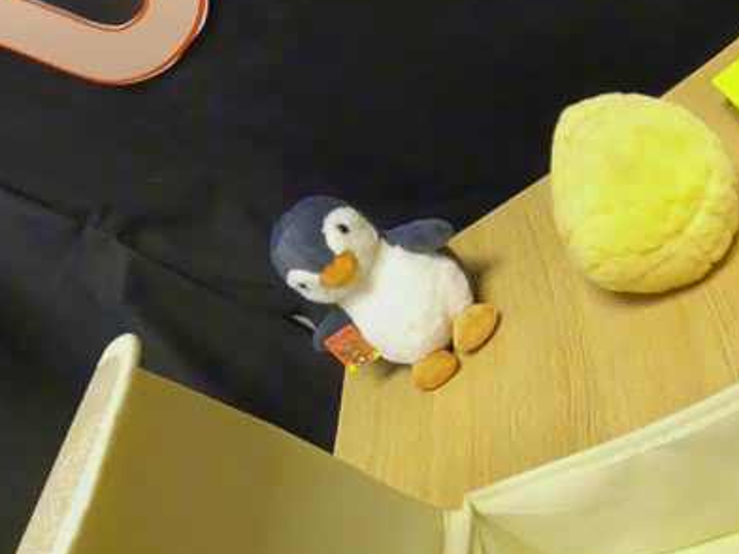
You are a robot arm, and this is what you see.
Could you tell me how far apart the surface at 195,221 and the wooden table near 587,362 really are (centimetres)? Leave out the unit. 67.7
If you measured from the camera, would the wooden table near 587,362 or the surface at 253,270 be closer? wooden table near 587,362
What's the z-distance of the surface at 32,379 from the camera (centimetres)? Leave out the unit. 85.5
Along the viewing direction, how far away is the surface at 195,221 (centimetres)? Leave out the unit. 97.3
I'd like the distance from the camera to the surface at 430,302. (in centimetres) Leave out the unit. 59.5
Please report the distance between the lens and the surface at 402,0. (in centimetres) Leave out the unit. 66.3
Estimate the distance between the camera and the surface at 44,411. (in centimetres) Leave out the unit. 83.7
